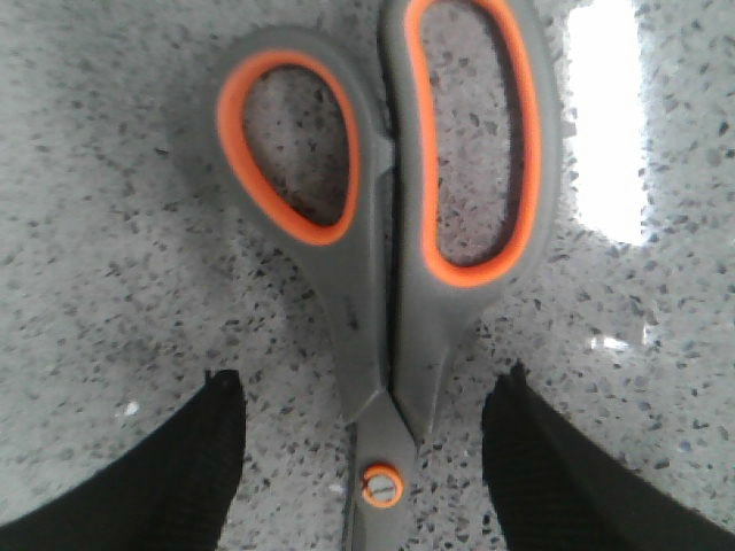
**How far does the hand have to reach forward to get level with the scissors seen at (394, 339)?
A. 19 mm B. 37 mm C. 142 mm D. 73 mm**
A

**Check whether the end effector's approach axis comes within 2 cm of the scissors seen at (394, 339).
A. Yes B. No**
A

